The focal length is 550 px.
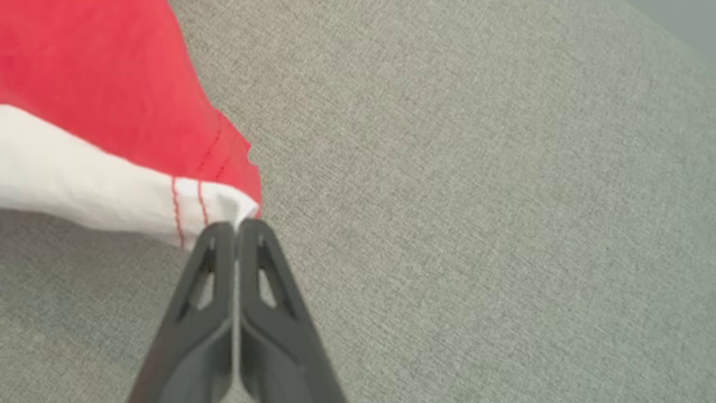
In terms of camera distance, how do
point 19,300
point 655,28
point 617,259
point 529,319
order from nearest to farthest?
point 19,300 < point 529,319 < point 617,259 < point 655,28

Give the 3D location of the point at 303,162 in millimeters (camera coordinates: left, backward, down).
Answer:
(27, -280, -20)

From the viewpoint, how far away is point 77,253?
0.224 metres

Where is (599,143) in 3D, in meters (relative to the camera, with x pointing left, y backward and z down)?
(-0.141, -0.375, -0.035)

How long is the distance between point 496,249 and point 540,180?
2.19 inches

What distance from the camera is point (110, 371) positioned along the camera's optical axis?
21.9cm

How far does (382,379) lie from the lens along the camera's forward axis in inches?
10.45

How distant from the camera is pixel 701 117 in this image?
433mm

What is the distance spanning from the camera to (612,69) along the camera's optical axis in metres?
0.410

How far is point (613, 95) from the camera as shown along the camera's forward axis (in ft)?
1.307

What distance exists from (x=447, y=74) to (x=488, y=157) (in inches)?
2.10

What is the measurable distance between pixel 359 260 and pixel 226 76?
0.375 feet

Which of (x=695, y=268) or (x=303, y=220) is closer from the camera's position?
(x=303, y=220)

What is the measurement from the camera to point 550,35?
0.395 meters

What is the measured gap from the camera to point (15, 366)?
206mm

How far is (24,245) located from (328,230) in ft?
0.464

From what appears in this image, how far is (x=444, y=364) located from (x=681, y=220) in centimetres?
19.2

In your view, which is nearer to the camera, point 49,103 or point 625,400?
point 49,103

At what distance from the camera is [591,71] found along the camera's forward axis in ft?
1.310

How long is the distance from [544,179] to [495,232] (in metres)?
0.051

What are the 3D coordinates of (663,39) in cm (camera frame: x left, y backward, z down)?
(-21.8, -46.2, -11.8)

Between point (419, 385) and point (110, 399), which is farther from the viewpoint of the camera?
point (419, 385)

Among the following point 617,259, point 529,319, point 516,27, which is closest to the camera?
point 529,319
